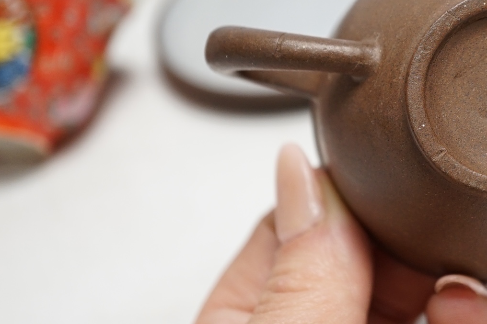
(1) How far into the scene is point (389,106), counting from the camera (centimetres)?
Solution: approx. 29.5 centimetres
(2) what is distance of the brown clay teacup at (471,105) to the camera
(Unit: centimetres)
Solution: approx. 29.4 centimetres
(3) Need the closer of point (50,79) and the teacup handle at (286,58) to the camera.
Solution: the teacup handle at (286,58)
(4) How much distance lies between the teacup handle at (286,58) and the brown clay teacup at (471,105), point to point (centimetres)?
Solution: approx. 4.5 centimetres
(5) Kindly provide the distance between point (151,133) and point (8,0). (Unit: centimetres)
Solution: approx. 6.7 centimetres
(6) So how far away from us is point (151,133) in this picture (centimetres)?
Solution: approx. 44.4 centimetres
(7) How far does point (8,0) lie from the point of view of this shot (centimetres)?
Solution: approx. 41.8 centimetres
(8) Not the pixel distance, the real one: how far is point (50,79) from point (389,106) (centimetres)?
Solution: approx. 17.7 centimetres
